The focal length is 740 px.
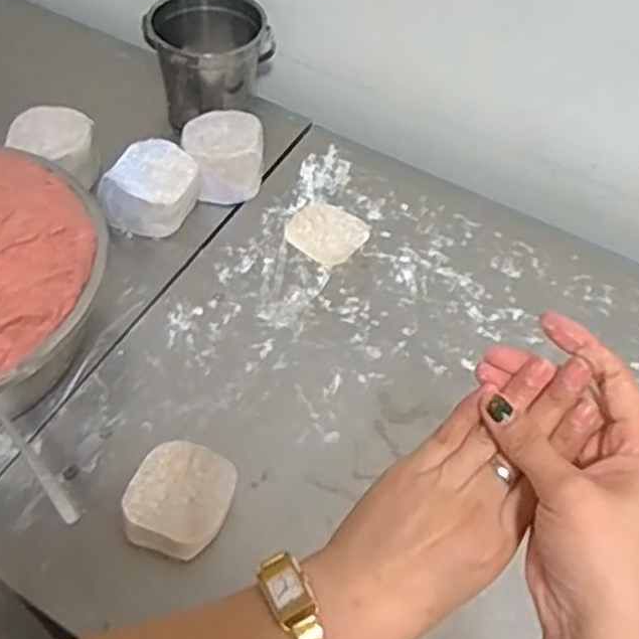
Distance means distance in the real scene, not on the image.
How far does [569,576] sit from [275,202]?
1.918ft

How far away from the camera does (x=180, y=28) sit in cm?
84.4

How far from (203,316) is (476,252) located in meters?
0.31

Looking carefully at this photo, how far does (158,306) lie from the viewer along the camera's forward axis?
0.74 m

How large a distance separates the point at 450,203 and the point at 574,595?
587 mm

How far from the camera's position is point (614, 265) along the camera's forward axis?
0.82m

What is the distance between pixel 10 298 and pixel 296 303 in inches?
11.74

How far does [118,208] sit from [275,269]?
0.581ft

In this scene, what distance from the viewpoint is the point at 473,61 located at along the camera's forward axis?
2.756 ft

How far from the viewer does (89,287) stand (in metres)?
0.60

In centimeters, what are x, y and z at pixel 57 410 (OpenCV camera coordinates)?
(-24.0, 8.1, 67.0)

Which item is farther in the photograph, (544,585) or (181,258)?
(181,258)

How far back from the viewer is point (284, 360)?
722 mm

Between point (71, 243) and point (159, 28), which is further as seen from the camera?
point (159, 28)

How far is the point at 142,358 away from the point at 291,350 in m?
0.14

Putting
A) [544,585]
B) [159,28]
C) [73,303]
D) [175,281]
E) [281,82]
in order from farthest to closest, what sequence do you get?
1. [281,82]
2. [159,28]
3. [175,281]
4. [73,303]
5. [544,585]

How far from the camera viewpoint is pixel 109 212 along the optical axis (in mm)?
760

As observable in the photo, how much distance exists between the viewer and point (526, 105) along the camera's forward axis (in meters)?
0.84

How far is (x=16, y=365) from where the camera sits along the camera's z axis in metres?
0.55

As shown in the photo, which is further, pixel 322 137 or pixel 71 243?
pixel 322 137

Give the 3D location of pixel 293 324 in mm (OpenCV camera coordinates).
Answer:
(-28, 3, 747)

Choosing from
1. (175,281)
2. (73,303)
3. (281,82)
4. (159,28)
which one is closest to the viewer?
(73,303)

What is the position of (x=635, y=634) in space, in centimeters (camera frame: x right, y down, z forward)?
(12.5, 12.4, 31.5)
